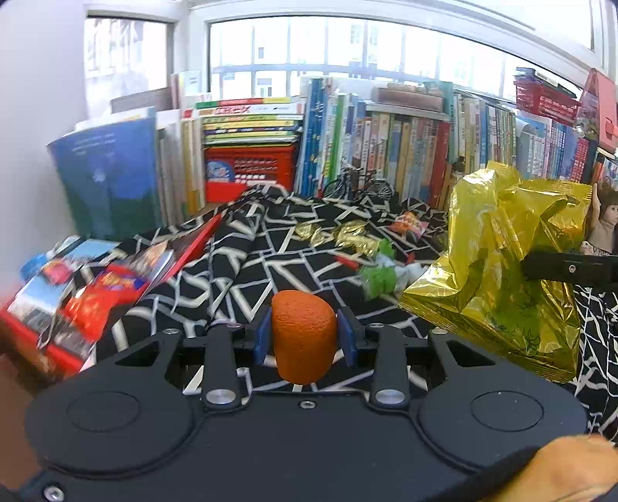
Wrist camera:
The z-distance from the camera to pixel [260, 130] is 60.1 centimeters.
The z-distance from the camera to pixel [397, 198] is 69.5 centimeters.
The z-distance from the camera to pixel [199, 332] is 31.7 centimeters.
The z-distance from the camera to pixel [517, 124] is 56.9 centimeters.
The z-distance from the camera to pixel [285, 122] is 59.3 centimeters.
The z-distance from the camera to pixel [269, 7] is 62.0 centimeters.
